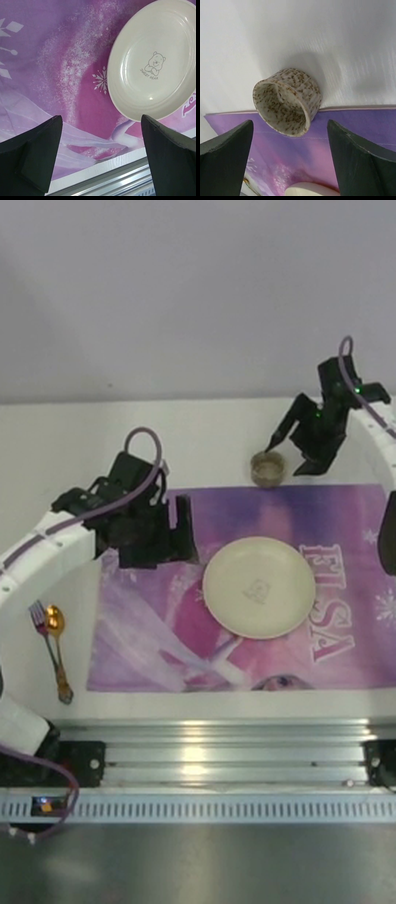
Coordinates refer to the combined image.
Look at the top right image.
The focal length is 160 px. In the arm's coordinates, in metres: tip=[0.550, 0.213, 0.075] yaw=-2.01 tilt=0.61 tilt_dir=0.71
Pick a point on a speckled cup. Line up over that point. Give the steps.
Speckled cup: pixel (288, 102)
Going straight down, the gripper lands at: (313, 96)
Error right in the image ≈ -0.028 m
Error up in the image ≈ -0.015 m
Image right, in the arm's axes = (cos(yaw), sin(yaw)) = (cos(-2.01), sin(-2.01)) = (-0.425, -0.905)
Image up, in the arm's axes = (-sin(yaw), cos(yaw)) = (0.905, -0.425)
Move = error right × image right + error up × image up = -0.028 × (-0.425, -0.905) + (-0.015) × (0.905, -0.425) = (-0.002, 0.032) m
Goal = tip + move = (0.550, 0.213) + (-0.002, 0.032) = (0.548, 0.245) m
Distance to move = √((-0.002)² + 0.032²) = 0.032 m
Already lined up (within 0.02 m)? 0.032 ≥ 0.02, so no
